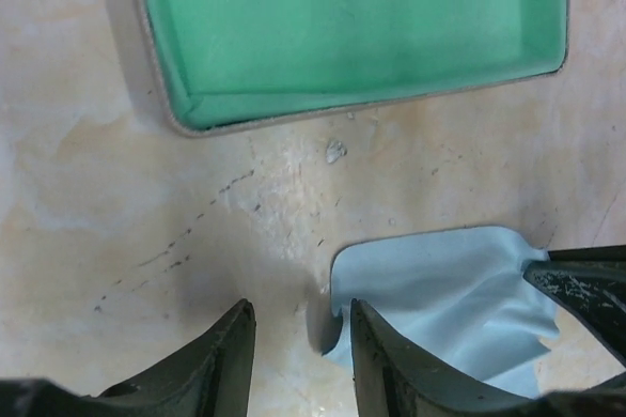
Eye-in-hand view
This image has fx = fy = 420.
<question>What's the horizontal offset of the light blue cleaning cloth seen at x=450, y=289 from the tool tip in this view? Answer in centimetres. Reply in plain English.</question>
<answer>Relative to the jaws, the side-to-side position of the light blue cleaning cloth seen at x=450, y=289 is 6.6 centimetres right.</answer>
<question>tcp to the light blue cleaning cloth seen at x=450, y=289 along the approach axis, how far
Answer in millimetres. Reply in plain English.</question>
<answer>The fingertips would come level with the light blue cleaning cloth seen at x=450, y=289 after a forward move of 29 millimetres.</answer>
